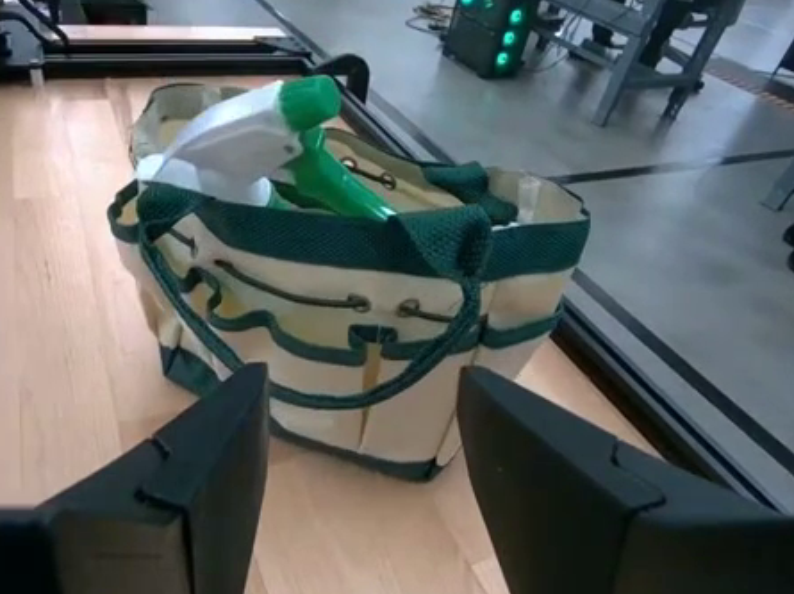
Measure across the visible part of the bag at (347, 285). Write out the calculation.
True span ≈ 19.9 cm
Edges: (112, 204), (534, 350)
Span in pixels = √((534 − 112)² + (350 − 204)²) = 447 px
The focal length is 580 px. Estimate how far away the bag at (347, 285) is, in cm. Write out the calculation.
Depth = focal length × true span / span in pixels = 580 × 19.9 / 447 = 25.8 cm
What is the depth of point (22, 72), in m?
0.616
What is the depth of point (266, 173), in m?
0.241
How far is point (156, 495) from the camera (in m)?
0.061
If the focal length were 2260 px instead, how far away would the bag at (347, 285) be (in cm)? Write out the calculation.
Depth = focal length × true span / span in pixels = 2260 × 19.9 / 447 = 100.6 cm
